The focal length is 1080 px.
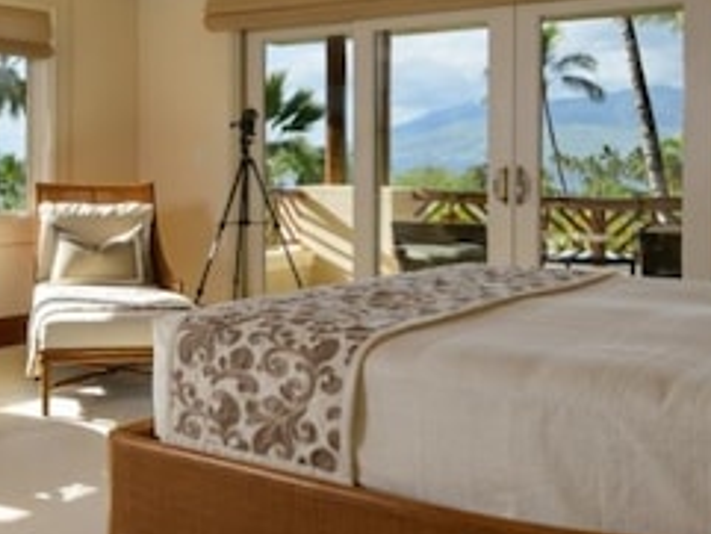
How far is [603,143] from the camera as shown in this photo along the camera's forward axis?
525cm

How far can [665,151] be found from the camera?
5119mm

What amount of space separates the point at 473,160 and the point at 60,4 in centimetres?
247

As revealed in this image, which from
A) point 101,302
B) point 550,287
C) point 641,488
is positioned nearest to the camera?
point 641,488

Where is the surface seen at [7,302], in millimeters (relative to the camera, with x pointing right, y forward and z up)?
(-1923, 5830, -212)

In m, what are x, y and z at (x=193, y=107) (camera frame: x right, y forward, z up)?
(-0.96, 6.34, 0.94)

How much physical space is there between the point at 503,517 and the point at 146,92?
4854 millimetres

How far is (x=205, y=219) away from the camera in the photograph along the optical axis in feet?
20.9

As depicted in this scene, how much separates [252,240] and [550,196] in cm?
178

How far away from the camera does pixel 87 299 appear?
4.65m

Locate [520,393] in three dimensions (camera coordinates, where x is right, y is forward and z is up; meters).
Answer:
(0.30, 2.19, -0.23)

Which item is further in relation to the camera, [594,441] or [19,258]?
[19,258]

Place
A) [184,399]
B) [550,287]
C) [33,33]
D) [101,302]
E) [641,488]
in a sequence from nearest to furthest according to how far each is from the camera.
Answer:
1. [641,488]
2. [184,399]
3. [550,287]
4. [101,302]
5. [33,33]

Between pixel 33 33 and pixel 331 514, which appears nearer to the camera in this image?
pixel 331 514

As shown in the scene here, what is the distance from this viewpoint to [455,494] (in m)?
2.24

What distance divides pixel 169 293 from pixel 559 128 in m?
1.99

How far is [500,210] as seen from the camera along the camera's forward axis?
5489 mm

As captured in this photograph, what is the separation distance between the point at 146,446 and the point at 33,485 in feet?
3.44

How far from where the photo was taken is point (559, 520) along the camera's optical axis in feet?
7.00

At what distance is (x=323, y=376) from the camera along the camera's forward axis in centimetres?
238

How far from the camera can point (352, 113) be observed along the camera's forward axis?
5.90 metres

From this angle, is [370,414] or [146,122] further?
[146,122]

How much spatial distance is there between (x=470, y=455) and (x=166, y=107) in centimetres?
462
